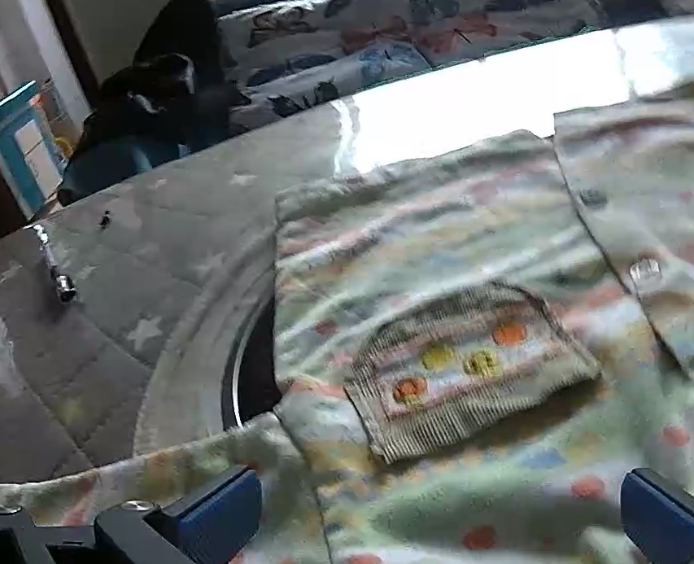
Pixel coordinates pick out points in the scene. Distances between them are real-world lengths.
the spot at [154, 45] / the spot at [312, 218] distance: 169.0 cm
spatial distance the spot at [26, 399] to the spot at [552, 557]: 29.7 cm
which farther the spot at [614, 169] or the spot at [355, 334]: The spot at [614, 169]
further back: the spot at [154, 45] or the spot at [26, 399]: The spot at [154, 45]
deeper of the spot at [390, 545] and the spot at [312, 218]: The spot at [312, 218]
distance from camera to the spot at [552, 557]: 14.3 cm
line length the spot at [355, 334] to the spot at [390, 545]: 10.6 cm
